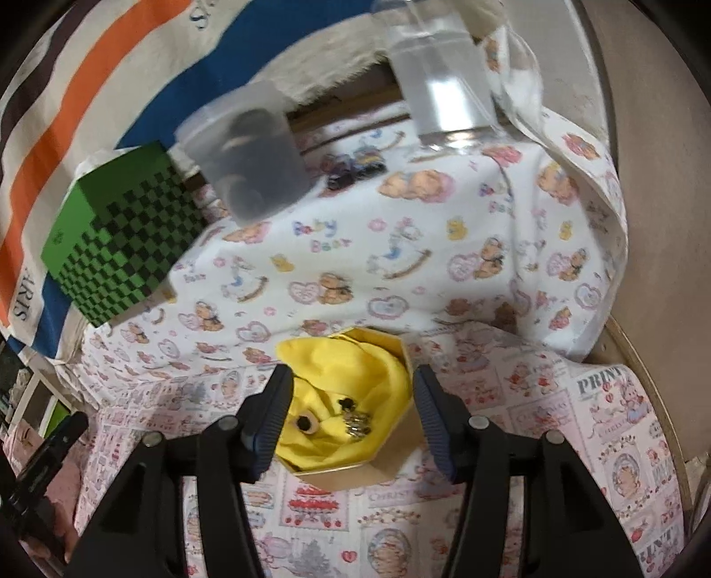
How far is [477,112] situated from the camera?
0.526 feet

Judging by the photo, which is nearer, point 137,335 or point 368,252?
point 368,252

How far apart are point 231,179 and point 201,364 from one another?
0.755ft

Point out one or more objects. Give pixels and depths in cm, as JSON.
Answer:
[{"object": "box", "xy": [356, 445], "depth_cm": 14.9}]

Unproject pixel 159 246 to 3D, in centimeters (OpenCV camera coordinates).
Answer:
(-18.9, -5.2, 21.2)

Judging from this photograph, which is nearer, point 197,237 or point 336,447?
point 336,447

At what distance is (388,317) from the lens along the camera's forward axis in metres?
0.24

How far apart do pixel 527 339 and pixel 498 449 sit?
0.18 metres

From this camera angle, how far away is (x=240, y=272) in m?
0.21

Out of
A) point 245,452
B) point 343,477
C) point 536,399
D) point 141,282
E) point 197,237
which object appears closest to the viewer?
point 245,452

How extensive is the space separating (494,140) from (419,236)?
102 millimetres

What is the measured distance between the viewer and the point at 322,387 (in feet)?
0.70

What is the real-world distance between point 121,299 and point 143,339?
0.300ft

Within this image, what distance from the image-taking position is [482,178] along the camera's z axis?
15.3cm

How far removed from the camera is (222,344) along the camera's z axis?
0.27m

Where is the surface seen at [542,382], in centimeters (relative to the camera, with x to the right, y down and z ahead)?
(14.6, 6.3, 16.7)

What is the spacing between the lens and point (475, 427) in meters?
0.07

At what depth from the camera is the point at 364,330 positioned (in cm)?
21.7
